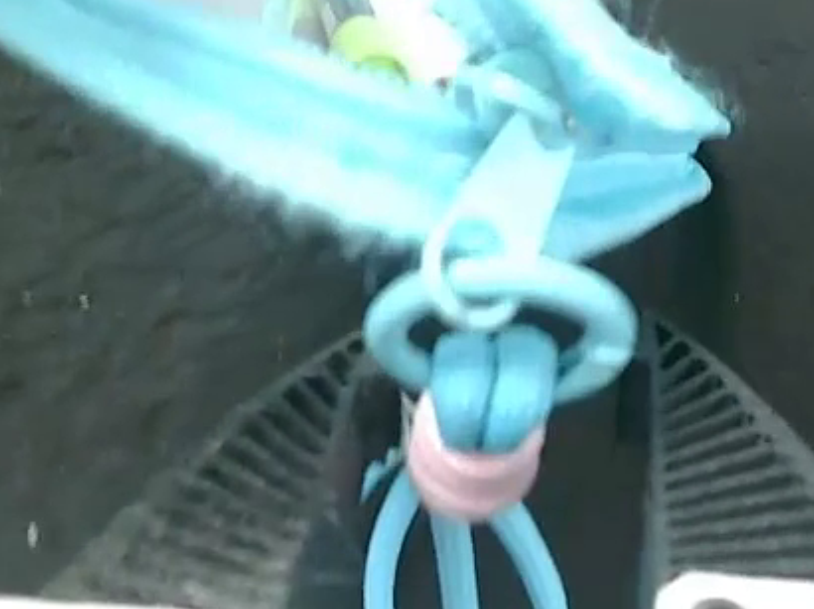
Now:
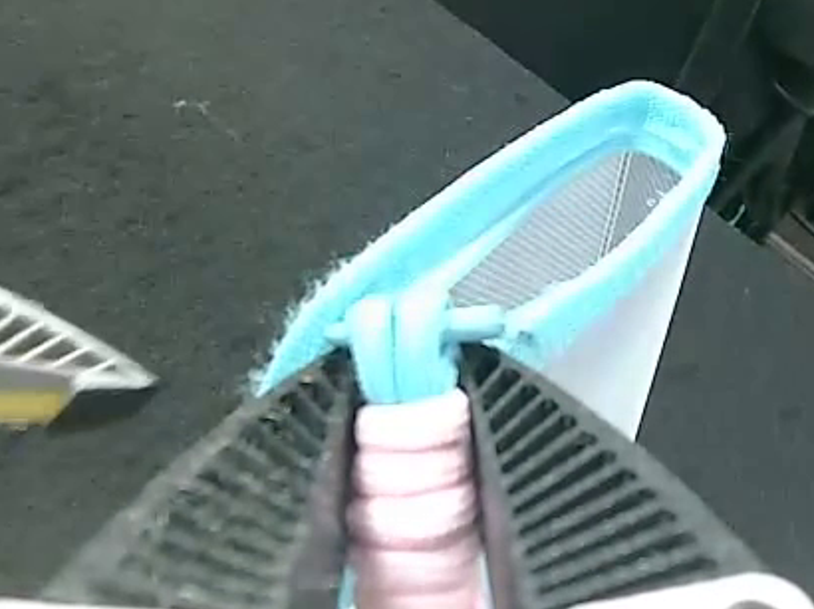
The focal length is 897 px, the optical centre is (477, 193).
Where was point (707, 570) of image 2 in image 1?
on the gripper
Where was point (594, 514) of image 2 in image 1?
on the gripper
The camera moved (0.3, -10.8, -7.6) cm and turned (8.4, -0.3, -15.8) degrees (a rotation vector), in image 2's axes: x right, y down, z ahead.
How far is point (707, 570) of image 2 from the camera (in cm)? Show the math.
In image 1: it moves with the camera, so can't triangulate
Depth: about 8.3 cm
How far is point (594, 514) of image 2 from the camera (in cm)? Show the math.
In image 1: it moves with the camera, so can't triangulate
Depth: about 9.1 cm
